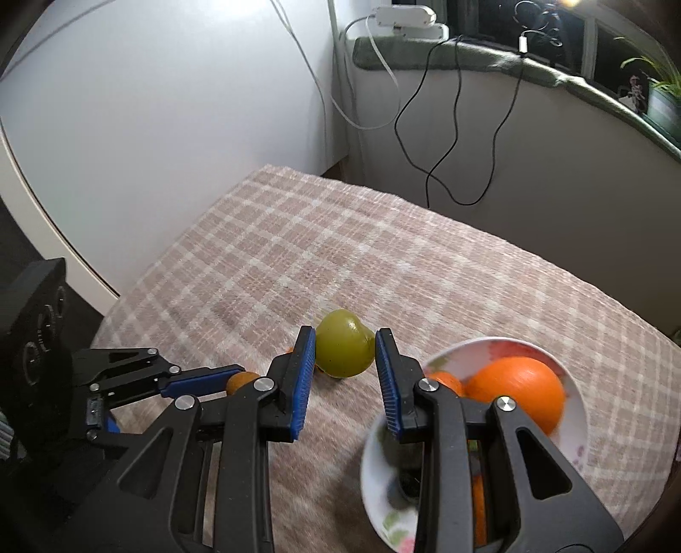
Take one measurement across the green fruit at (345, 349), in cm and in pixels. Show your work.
Physical size ≈ 3.4 cm
Endpoints: (345, 309), (345, 377)
Size in pixels = 377 - 309 = 68 px
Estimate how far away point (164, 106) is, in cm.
24.8
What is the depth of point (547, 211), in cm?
42.4
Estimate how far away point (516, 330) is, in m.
0.20
